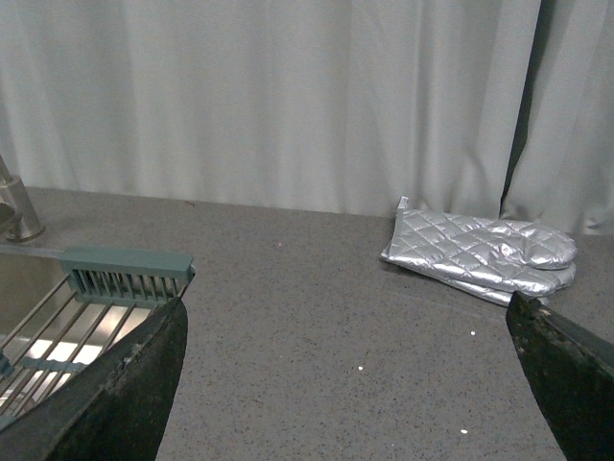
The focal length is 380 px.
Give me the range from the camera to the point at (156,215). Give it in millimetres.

657 millimetres.

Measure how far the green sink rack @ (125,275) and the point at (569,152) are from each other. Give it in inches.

26.3 inches.

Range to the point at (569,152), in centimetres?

58.1 centimetres.

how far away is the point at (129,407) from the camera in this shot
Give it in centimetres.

7.2 centimetres.

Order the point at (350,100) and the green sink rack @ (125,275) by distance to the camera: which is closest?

The green sink rack @ (125,275).

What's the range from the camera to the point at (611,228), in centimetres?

64.0 centimetres.

